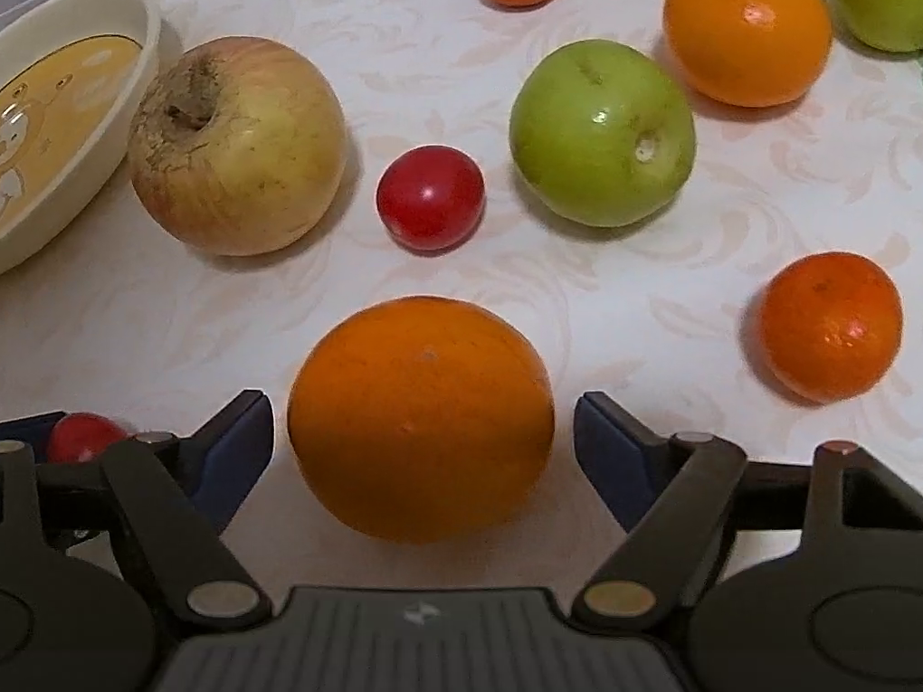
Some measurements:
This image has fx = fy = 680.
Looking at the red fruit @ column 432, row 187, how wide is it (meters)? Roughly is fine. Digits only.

0.03

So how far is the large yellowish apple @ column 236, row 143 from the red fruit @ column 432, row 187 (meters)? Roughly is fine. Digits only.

0.06

